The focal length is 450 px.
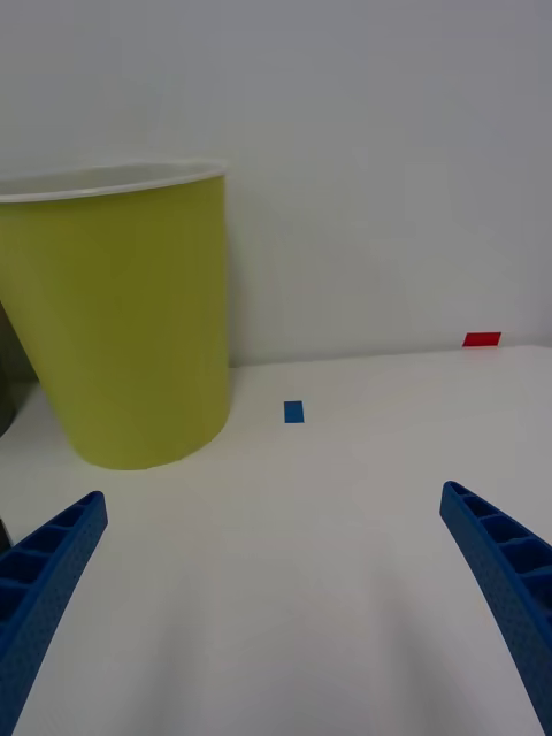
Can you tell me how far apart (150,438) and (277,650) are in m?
0.190

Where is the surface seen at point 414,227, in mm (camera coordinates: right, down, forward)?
(148, -150, 475)

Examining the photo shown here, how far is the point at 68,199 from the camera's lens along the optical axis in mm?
257

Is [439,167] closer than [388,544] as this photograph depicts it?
No

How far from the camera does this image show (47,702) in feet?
0.774

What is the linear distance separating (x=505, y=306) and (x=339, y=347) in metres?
0.200

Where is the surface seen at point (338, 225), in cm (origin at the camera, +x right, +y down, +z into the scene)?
(6.7, -14.9, 47.0)

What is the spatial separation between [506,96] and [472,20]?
72 mm

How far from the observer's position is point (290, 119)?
16.31 inches

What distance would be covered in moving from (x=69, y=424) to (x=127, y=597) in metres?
0.160

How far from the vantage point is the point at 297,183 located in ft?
1.459

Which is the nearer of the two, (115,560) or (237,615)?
(237,615)

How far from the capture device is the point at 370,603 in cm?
27.4

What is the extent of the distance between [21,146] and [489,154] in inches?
17.54

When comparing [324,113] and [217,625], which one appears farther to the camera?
[324,113]

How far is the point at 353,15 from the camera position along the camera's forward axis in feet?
1.234

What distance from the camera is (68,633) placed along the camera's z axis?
0.267 metres

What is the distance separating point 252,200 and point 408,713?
420mm

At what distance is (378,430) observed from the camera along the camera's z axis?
1.382 ft

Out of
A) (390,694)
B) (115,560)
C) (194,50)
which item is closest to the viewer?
(390,694)

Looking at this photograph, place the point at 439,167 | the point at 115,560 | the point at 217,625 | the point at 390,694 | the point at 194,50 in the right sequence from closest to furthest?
the point at 390,694 → the point at 217,625 → the point at 115,560 → the point at 194,50 → the point at 439,167

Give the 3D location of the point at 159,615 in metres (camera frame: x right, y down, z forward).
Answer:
(-0.070, 0.151, 0.274)

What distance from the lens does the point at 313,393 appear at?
1.579ft
